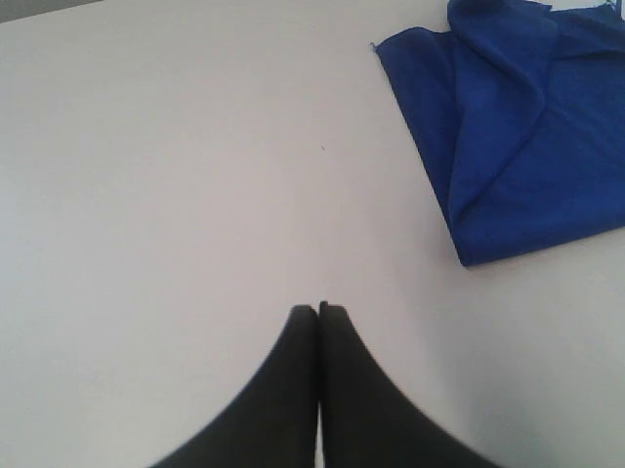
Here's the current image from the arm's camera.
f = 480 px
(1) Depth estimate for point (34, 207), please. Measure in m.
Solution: Approximately 0.449 metres
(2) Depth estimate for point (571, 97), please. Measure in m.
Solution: Approximately 0.481 metres
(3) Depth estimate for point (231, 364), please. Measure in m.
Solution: Approximately 0.354 metres
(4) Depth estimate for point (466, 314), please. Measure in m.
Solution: Approximately 0.367 metres
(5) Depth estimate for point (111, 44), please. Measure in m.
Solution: Approximately 0.580 metres
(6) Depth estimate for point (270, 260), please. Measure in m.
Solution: Approximately 0.403 metres
